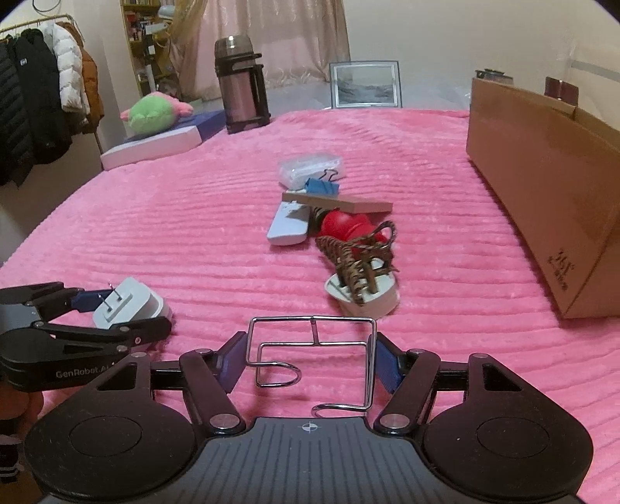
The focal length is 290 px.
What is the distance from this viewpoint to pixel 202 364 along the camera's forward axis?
0.279 feet

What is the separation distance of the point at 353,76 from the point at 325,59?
1.275 metres

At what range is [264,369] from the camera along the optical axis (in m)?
0.180

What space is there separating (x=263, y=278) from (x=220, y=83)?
673 millimetres

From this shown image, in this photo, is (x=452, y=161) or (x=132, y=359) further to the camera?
(x=452, y=161)

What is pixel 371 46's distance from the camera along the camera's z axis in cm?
105.3

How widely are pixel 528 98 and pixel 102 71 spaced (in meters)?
2.068

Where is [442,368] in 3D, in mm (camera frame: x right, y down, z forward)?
(44, 34, 84)

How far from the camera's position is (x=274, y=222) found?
297 millimetres

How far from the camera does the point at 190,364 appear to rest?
0.277 feet

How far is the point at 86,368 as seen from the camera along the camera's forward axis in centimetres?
11.3

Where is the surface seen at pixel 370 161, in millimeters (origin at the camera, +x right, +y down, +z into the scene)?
(97, -162, 419)

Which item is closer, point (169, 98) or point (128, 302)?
point (128, 302)

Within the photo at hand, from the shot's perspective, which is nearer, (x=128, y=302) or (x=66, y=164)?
(x=128, y=302)

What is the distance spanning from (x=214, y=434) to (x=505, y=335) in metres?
0.196

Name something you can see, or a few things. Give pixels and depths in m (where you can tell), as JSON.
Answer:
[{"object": "white plug", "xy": [132, 305], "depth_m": 0.193}, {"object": "wooden strip", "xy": [337, 202], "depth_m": 0.248}, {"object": "bent wire rack", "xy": [314, 344]}, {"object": "open cardboard box", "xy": [543, 186], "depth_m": 0.177}]

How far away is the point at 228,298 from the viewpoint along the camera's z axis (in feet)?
0.776

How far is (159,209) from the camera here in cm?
40.5
